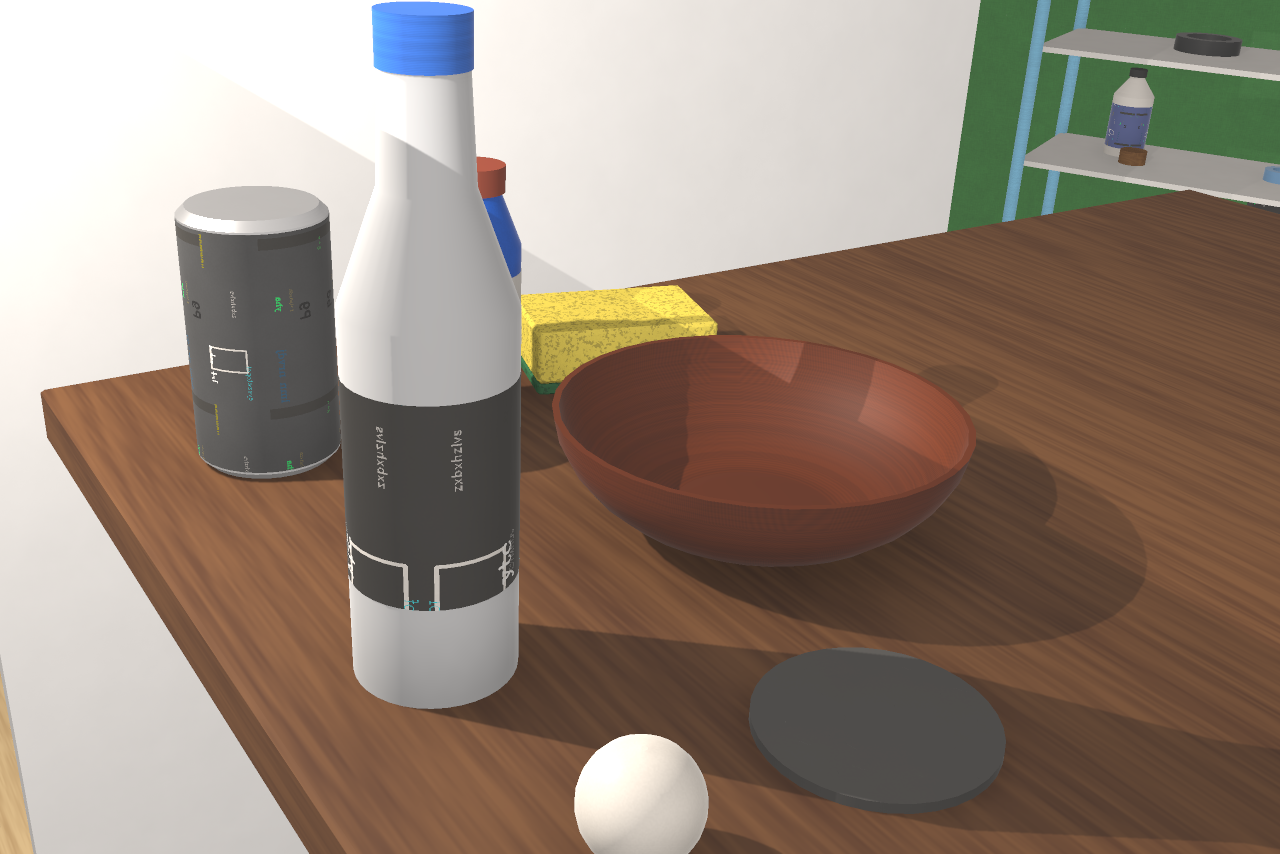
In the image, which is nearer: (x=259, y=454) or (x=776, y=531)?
(x=776, y=531)

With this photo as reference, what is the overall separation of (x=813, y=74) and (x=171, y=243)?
2.045ft

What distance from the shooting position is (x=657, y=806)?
14.98 inches

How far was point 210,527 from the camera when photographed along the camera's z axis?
0.577m

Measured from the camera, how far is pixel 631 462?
2.052 feet

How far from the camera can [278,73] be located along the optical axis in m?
0.998

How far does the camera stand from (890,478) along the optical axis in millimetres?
616

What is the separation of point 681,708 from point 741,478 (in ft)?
0.584

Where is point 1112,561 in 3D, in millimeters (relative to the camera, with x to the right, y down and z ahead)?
(205, 58, 586)

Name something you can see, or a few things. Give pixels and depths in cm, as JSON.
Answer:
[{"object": "sponge", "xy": [600, 327], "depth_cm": 72.1}, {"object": "ball", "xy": [641, 798], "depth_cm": 38.1}]

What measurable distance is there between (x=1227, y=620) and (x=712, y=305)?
0.405 meters

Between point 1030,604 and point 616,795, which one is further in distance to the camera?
point 1030,604

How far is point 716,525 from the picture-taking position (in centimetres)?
51.2

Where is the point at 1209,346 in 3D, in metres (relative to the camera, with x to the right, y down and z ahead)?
(0.355, -0.050, 0.839)

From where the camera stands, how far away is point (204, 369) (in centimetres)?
59.9

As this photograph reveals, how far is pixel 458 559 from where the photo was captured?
0.446 m

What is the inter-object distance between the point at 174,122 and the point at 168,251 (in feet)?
0.313

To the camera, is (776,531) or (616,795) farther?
(776,531)
